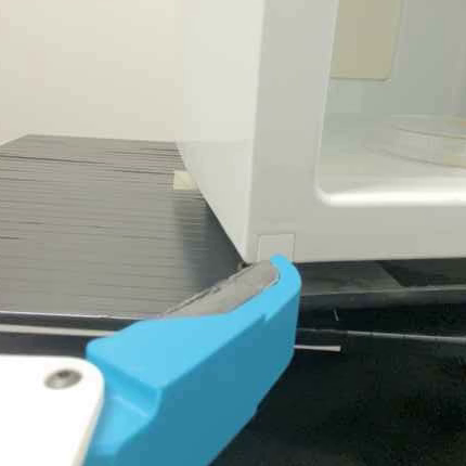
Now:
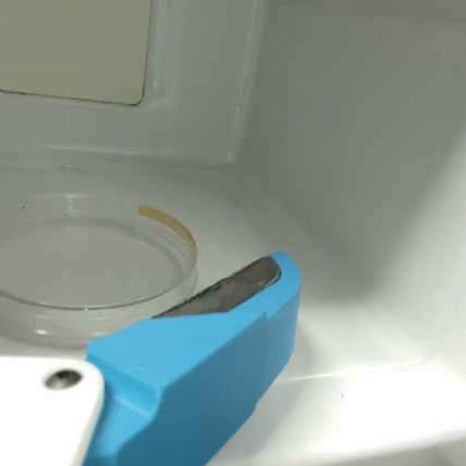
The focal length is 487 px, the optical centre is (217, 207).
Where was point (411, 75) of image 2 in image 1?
out of view
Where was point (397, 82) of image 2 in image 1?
out of view
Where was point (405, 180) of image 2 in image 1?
out of view
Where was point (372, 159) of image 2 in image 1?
out of view
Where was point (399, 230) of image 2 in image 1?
out of view
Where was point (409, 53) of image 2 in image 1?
out of view
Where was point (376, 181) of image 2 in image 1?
out of view
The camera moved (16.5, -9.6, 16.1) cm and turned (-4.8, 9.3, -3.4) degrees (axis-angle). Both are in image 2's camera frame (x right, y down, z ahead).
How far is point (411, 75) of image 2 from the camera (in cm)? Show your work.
Same point in image 1: out of view, so can't triangulate
Depth by eye: about 22.1 cm
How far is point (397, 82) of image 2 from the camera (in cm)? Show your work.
Same point in image 1: out of view, so can't triangulate
Depth by eye: about 22.9 cm
